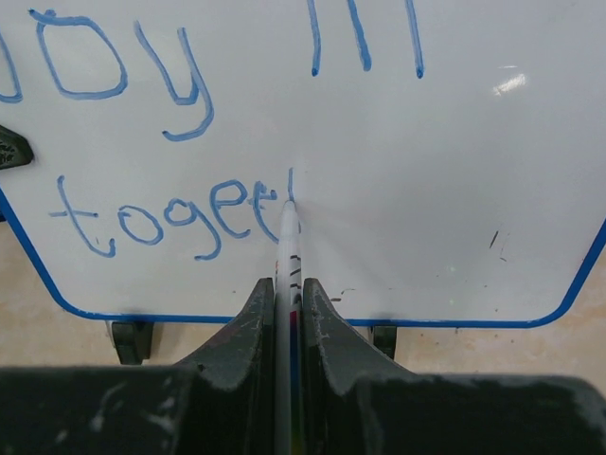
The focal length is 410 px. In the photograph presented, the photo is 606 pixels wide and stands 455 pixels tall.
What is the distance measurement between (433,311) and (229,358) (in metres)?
0.178

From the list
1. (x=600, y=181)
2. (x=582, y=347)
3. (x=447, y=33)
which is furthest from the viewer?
(x=582, y=347)

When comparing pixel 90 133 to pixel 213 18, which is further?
pixel 90 133

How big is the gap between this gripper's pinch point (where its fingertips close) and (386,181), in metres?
0.069

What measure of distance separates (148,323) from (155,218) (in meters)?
0.086

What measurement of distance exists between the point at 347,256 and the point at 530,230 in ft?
0.292

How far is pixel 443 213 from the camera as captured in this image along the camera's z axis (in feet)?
0.632

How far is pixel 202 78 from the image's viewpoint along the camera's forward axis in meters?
0.162

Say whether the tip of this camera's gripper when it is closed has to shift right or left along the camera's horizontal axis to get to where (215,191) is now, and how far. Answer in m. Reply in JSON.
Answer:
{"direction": "left", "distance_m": 0.038}

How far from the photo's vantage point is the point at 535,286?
216 mm

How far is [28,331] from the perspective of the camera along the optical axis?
0.272 meters

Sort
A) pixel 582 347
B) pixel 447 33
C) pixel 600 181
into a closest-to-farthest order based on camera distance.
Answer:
1. pixel 447 33
2. pixel 600 181
3. pixel 582 347

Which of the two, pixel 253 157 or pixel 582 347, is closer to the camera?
pixel 253 157

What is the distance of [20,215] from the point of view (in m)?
0.209

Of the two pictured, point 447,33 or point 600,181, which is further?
point 600,181

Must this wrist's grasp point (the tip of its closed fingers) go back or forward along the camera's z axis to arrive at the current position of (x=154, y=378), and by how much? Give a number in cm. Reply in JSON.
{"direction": "back", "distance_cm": 11.5}

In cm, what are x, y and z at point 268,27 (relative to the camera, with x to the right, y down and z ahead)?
(-1.3, -7.3, 15.0)

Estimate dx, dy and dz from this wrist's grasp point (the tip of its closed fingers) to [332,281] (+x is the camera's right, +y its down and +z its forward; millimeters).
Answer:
(20, 7, 73)

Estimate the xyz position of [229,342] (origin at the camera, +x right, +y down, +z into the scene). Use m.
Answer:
(-0.015, 0.024, 0.086)

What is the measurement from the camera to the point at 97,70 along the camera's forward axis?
163 mm

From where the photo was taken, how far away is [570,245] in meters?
0.200

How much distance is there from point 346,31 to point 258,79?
3.8 cm

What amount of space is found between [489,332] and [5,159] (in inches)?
11.00

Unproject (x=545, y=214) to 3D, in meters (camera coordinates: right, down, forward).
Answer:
(0.114, -0.006, 0.190)

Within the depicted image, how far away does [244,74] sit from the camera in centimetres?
16.0

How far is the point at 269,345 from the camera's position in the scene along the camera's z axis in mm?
85

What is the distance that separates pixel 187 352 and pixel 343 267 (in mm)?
122
